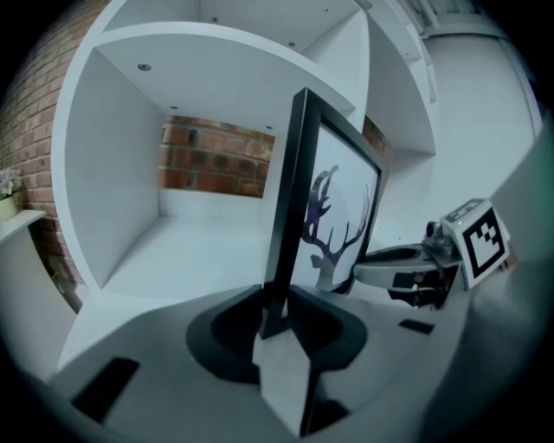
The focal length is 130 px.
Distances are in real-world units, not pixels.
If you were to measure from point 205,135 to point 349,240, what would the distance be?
1.317ft

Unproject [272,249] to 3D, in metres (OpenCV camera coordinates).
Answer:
(-0.003, 0.020, 0.094)

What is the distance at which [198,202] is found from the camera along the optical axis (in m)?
0.281

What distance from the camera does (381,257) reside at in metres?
0.163

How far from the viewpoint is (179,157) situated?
0.282 m

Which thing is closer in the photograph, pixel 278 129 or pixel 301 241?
pixel 301 241

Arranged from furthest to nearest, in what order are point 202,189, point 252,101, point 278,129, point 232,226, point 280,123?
point 202,189
point 232,226
point 278,129
point 280,123
point 252,101

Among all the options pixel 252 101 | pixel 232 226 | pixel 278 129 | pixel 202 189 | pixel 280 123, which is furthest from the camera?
pixel 202 189

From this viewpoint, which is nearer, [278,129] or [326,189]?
[326,189]

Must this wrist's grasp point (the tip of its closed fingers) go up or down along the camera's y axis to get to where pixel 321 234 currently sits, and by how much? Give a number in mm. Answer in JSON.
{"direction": "up", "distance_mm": 42}

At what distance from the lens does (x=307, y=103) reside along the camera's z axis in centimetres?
6.8

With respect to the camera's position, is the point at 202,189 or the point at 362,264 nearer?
the point at 362,264

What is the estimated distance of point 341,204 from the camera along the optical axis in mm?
113

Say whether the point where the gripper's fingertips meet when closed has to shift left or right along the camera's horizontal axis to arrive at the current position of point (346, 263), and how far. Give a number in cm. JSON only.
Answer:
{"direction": "right", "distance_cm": 7.7}

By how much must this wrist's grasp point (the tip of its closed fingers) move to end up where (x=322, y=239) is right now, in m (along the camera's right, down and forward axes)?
(0.033, -0.038, 0.002)

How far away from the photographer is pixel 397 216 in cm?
55.2

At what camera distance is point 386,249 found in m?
0.170

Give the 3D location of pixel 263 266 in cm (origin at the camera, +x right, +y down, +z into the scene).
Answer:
(-2.1, 7.1, 20.2)

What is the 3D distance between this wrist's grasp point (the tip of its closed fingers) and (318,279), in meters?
0.039

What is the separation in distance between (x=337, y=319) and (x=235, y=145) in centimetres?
41.2

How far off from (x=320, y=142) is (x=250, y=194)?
1.114ft

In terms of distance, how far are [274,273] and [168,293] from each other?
12.6 centimetres

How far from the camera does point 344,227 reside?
0.122m

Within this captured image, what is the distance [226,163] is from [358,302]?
40.0 centimetres

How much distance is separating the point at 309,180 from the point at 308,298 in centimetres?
7.8

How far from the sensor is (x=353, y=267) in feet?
0.505

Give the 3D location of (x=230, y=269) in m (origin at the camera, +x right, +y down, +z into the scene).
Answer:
(-0.066, 0.069, 0.176)
